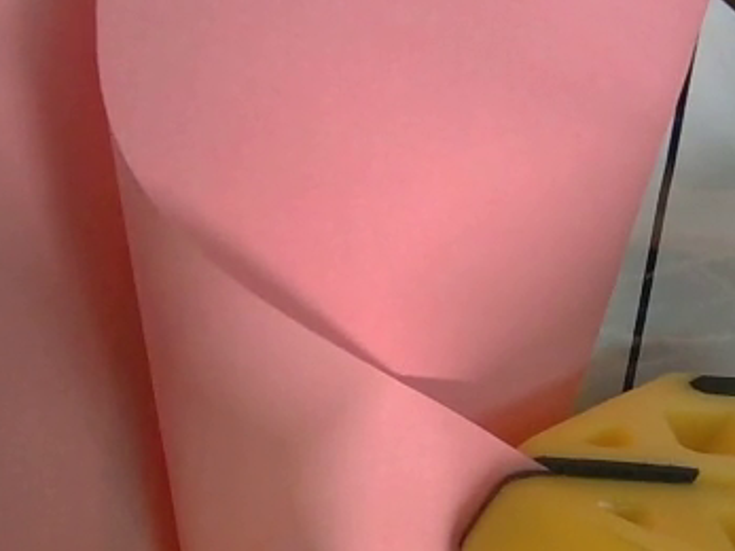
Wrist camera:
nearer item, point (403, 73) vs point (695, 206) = point (403, 73)
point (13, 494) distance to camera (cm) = 6.1
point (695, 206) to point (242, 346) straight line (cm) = 10.9
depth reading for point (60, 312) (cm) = 6.3
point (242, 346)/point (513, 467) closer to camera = point (242, 346)
